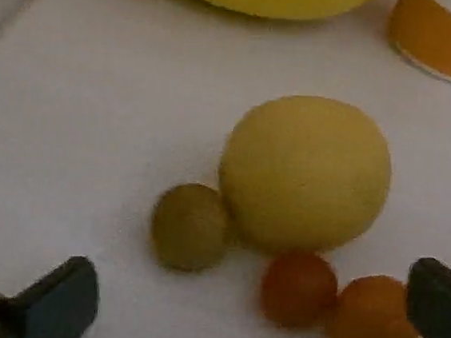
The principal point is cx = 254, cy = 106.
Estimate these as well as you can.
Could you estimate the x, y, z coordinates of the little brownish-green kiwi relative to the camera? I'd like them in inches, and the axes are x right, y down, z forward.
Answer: (-0.7, 1.2, 7.0)
